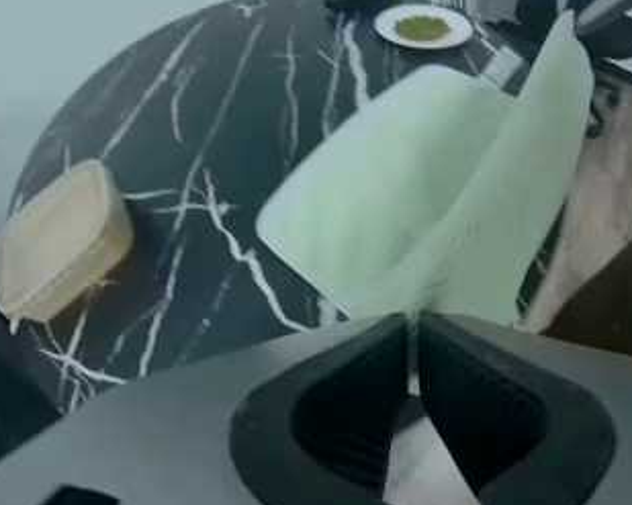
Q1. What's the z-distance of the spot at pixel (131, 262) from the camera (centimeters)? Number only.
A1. 29.9

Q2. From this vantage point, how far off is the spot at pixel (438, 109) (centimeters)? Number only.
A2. 29.3

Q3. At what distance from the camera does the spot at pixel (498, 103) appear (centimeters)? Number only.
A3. 28.3

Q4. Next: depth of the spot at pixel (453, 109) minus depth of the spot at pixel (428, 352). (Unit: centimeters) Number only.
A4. 18.6

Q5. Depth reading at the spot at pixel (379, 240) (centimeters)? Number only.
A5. 25.0

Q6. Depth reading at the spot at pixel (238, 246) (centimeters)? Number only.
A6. 28.1

